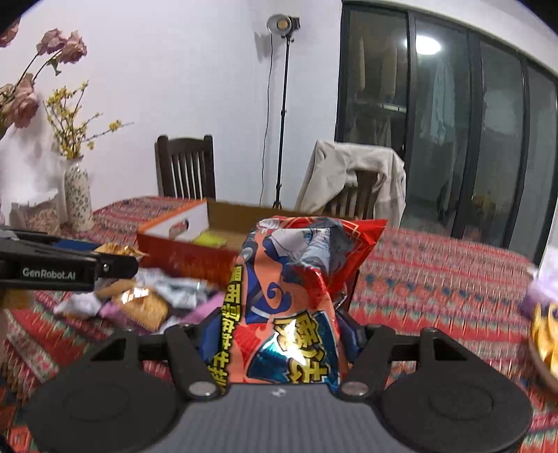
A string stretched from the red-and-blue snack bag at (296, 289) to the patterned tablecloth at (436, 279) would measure 39.2 cm.
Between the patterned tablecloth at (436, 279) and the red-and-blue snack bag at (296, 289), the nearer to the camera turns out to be the red-and-blue snack bag.
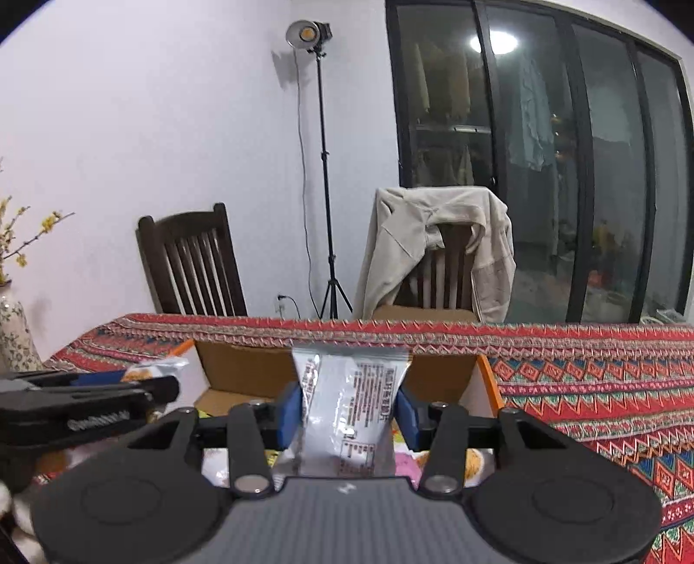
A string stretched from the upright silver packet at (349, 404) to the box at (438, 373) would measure 19.4 cm.
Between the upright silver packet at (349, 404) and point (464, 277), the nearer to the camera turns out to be the upright silver packet at (349, 404).
